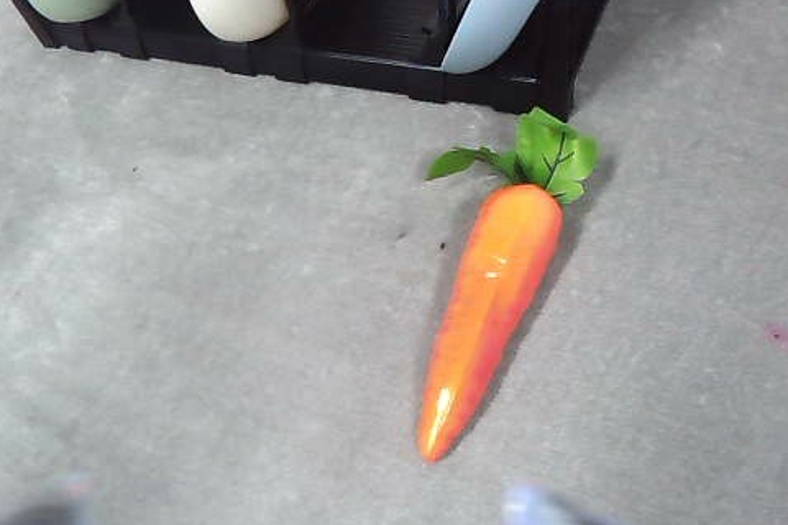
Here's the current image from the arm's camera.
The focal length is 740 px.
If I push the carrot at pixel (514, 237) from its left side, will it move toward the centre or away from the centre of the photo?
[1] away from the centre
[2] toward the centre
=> 1
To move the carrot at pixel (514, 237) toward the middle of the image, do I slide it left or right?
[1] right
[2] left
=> 2
